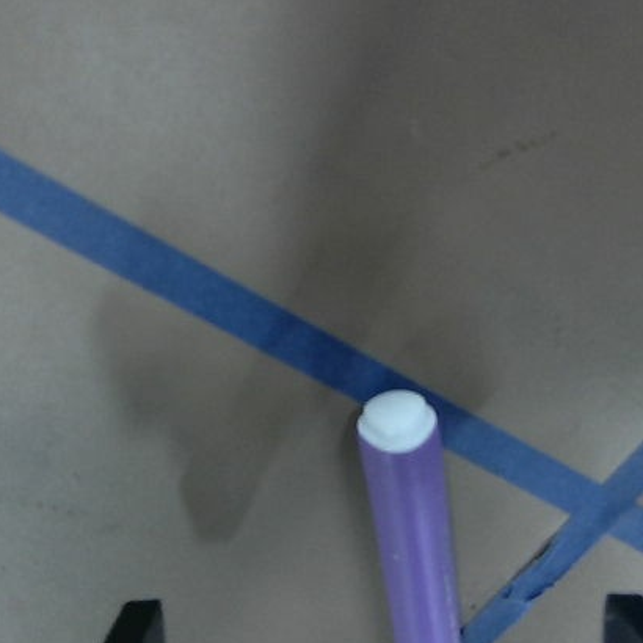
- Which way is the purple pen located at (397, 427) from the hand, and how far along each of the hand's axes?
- Right: 2 mm; up: 45 mm; back: 16 mm.
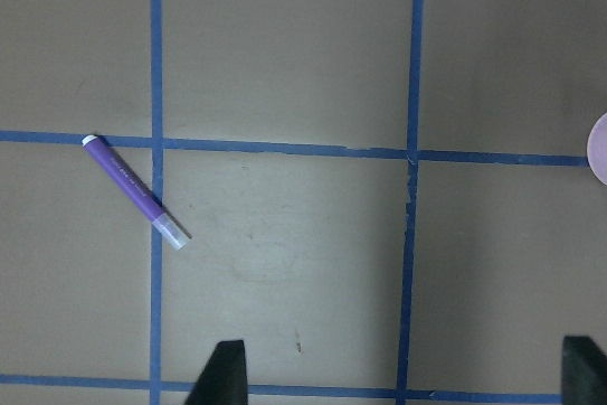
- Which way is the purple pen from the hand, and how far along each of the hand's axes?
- Left: 247 mm; up: 22 mm; forward: 322 mm.
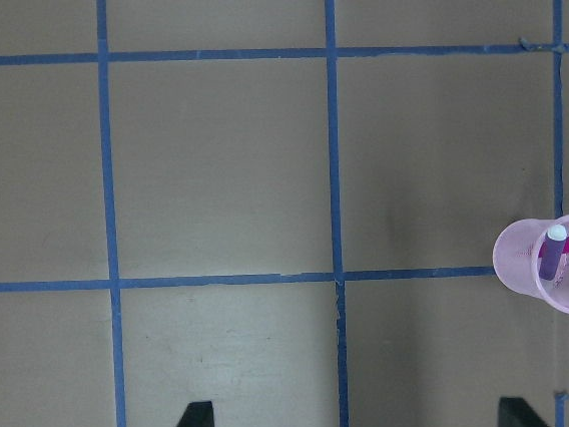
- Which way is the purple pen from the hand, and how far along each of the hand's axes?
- Right: 190 mm; up: 37 mm; forward: 243 mm.
